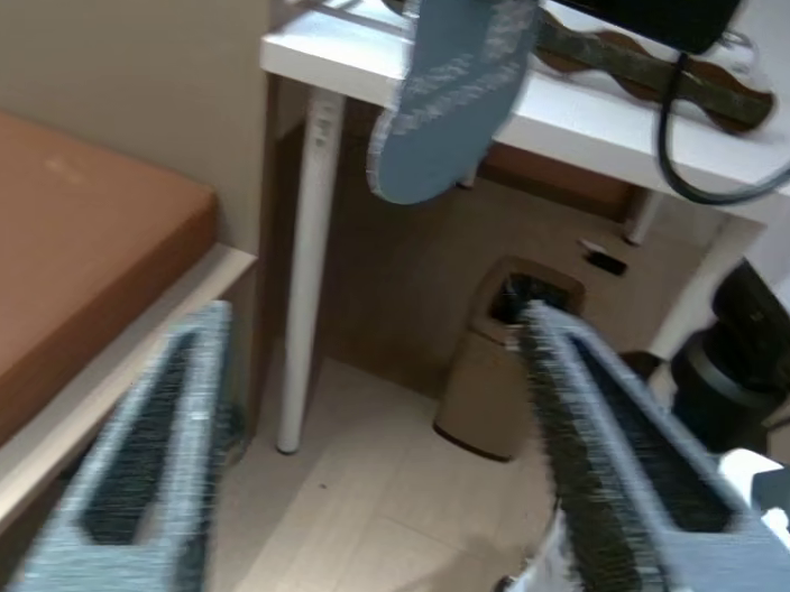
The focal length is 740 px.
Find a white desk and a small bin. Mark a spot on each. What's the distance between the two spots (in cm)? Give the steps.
White desk: pixel (603, 105), depth ≈ 74.8 cm
Small bin: pixel (503, 373), depth ≈ 122.0 cm
Offset in the image plane ≈ 28.9 cm
Depth offset = 122.0 − 74.8 = 47.2 cm
Straight-line distance = √(offset in the image plane² + depth offset²) = √(28.9² + 47.2²) = 55.3 cm
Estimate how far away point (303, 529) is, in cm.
118.7
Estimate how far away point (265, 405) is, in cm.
130.2
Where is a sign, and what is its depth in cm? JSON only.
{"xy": [447, 81], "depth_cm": 22.4}
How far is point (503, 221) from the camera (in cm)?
192.6
